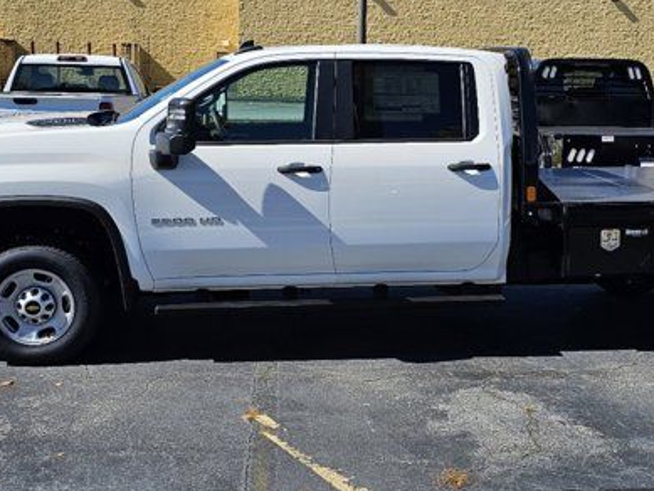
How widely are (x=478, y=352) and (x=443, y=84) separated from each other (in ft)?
5.91

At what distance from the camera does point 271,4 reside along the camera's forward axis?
119ft

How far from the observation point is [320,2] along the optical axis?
119ft

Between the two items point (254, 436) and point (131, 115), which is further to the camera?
point (131, 115)

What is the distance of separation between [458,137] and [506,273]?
0.95 m

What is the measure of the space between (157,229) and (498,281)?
2.17 meters

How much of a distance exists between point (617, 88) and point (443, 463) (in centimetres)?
711

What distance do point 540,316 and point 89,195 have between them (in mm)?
3527

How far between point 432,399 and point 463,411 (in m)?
0.24

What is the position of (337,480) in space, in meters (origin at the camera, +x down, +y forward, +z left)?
(1.08, 4.54, -0.05)

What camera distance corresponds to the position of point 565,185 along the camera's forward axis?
6948 mm

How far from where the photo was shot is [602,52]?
124 feet

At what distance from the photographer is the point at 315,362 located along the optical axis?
632 cm

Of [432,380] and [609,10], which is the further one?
[609,10]

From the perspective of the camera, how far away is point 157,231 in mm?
5969

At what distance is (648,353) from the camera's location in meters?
6.50

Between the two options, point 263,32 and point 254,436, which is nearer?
point 254,436

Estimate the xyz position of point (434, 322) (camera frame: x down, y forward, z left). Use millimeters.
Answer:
(570, 7287, -803)

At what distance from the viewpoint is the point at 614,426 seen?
5189mm

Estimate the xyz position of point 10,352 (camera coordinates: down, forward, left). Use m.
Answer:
(0.65, 6.18, 1.94)

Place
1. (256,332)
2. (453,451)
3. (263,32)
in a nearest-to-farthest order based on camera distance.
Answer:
1. (453,451)
2. (256,332)
3. (263,32)

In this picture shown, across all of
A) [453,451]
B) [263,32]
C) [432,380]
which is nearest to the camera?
[453,451]

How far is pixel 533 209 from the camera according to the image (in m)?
6.11
